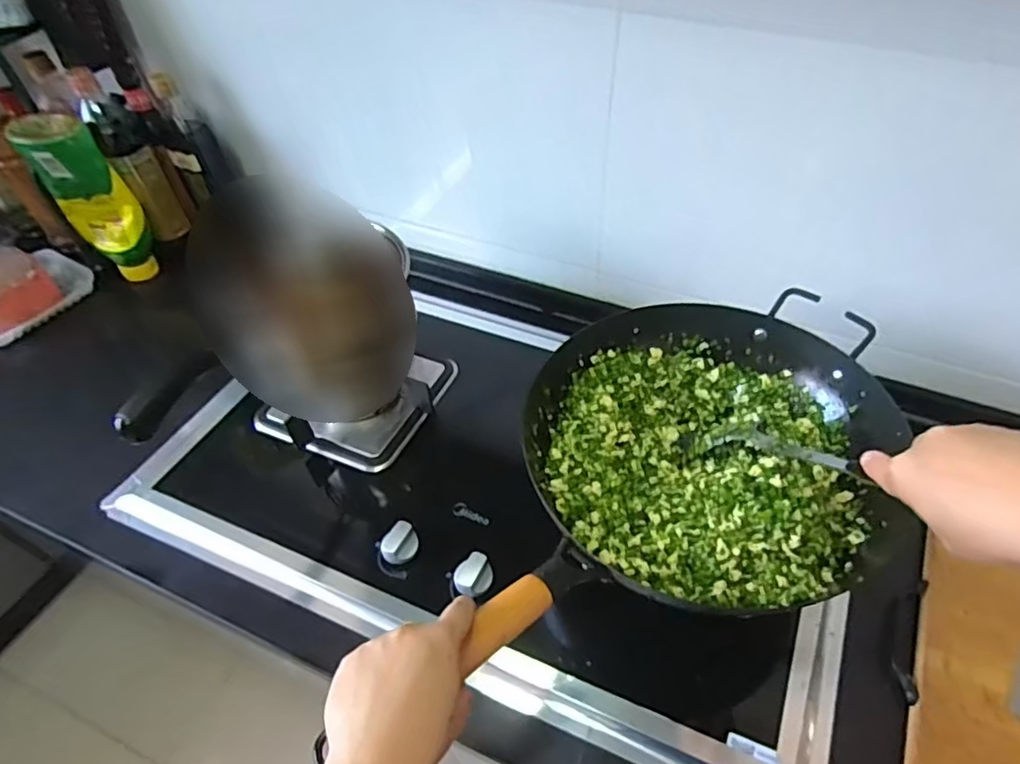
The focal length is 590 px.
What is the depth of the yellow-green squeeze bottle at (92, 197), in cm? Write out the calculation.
Edges: (32, 113), (154, 278)
True size ≈ 30.0 cm
Size in the image = √((154 - 32)² + (278 - 113)²) = 205 px
Distance from the camera = focal length · true size / size in the image = 590 · 30.0 / 205 = 86.3 cm
